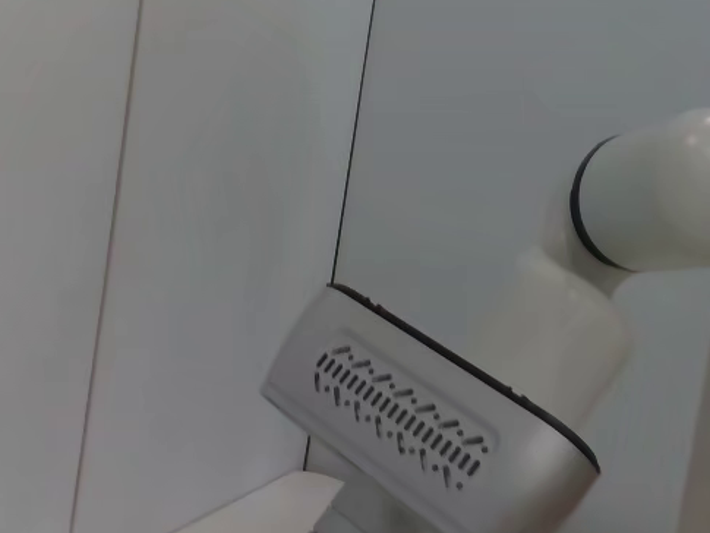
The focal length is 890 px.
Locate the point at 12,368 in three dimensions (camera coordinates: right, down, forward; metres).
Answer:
(-0.211, 0.063, 0.545)

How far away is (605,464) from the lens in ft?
2.962

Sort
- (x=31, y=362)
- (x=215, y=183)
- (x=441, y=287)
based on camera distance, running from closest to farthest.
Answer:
(x=31, y=362)
(x=215, y=183)
(x=441, y=287)

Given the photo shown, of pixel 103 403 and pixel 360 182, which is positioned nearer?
pixel 103 403

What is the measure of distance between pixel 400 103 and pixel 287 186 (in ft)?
0.625

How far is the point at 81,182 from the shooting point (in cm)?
57.6

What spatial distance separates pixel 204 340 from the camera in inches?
29.85

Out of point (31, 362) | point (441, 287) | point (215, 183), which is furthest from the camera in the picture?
point (441, 287)

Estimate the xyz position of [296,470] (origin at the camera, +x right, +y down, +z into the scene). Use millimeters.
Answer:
(-65, 225, 989)

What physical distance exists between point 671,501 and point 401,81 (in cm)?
50.5

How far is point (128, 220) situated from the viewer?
0.631 metres

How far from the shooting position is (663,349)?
34.80 inches

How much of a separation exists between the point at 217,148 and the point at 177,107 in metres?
0.068

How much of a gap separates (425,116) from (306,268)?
0.688 feet

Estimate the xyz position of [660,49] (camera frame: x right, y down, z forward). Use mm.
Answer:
(293, -209, 872)

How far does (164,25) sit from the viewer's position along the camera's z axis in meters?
0.634

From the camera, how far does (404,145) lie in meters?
0.970

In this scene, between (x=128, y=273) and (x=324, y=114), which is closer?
(x=128, y=273)

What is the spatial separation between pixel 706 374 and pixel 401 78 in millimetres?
429

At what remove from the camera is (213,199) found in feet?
2.407

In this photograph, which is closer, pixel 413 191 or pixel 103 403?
pixel 103 403

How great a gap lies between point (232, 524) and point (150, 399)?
0.184 m

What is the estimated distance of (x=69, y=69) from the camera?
0.549m
